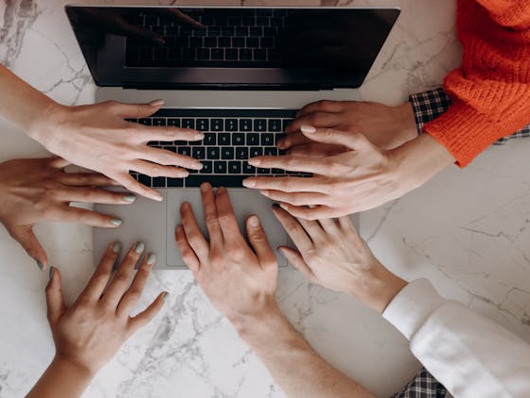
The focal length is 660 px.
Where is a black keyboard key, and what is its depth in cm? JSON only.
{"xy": [215, 180], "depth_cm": 84.2}
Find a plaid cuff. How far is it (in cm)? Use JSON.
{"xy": [428, 106], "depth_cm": 86.0}
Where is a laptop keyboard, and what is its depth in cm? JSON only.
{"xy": [223, 144], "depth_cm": 83.9}
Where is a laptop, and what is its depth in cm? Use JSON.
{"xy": [221, 93], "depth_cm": 83.9}
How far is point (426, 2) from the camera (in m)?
0.871
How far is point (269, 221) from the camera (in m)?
0.856
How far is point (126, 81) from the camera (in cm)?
83.2
